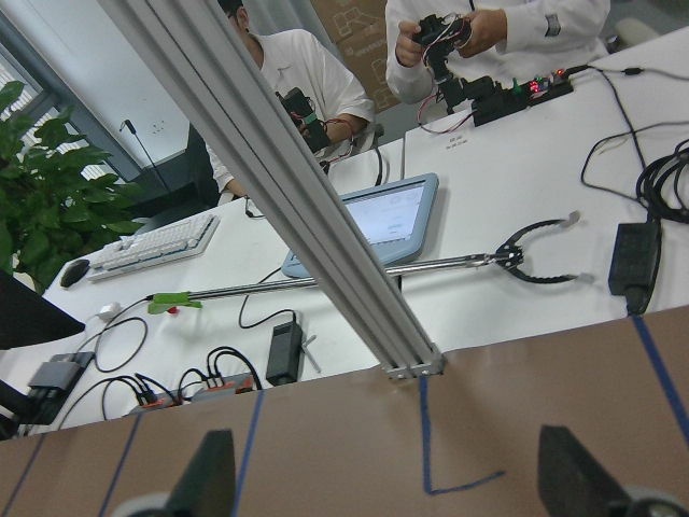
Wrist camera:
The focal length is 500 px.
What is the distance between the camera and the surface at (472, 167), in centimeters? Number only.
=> 96.7
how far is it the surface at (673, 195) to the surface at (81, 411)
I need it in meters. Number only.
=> 1.114
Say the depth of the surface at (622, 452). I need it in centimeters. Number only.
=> 44.7
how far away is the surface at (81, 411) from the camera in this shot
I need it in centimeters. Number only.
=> 101.0
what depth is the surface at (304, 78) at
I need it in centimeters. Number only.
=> 148.9
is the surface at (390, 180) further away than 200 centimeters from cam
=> No.
